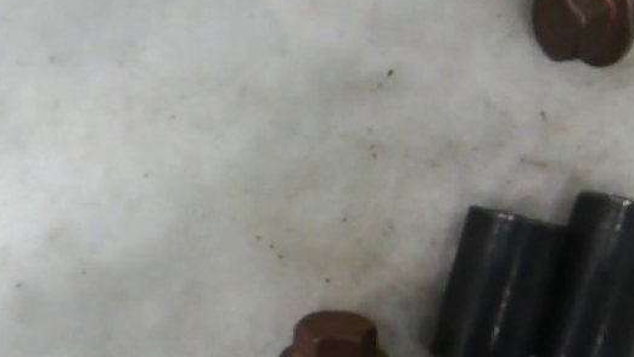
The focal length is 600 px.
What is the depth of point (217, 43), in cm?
10.9
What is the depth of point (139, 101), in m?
0.110
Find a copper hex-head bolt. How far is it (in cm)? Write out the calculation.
Pixel: (335, 353)
Opposite edges: (286, 350), (380, 350)
Apparent size = 380 - 286 = 94 px
Physical size: about 1.8 cm
Distance from the camera = focal length * physical size / apparent size = 600 * 1.8 / 94 = 11.5 cm
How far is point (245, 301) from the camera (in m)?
0.117
